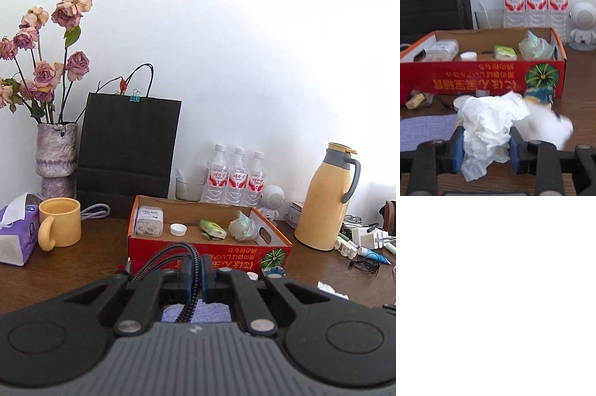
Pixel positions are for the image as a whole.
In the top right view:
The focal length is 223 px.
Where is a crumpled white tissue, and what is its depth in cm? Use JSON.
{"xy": [488, 118], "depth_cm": 13.4}
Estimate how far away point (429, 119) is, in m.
0.341
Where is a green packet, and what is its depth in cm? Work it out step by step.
Pixel: (505, 53)
Opposite edges: (493, 52), (515, 52)
Span in the image = 515 - 493 = 22 px
Actual span ~ 5.5 cm
Depth = focal length * actual span / span in the image = 223 * 5.5 / 22 = 55.8 cm
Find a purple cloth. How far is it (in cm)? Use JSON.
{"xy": [414, 131], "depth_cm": 31.5}
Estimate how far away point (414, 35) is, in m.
0.644
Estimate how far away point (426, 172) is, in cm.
7.0
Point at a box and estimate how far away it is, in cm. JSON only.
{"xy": [414, 79], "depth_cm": 41.9}
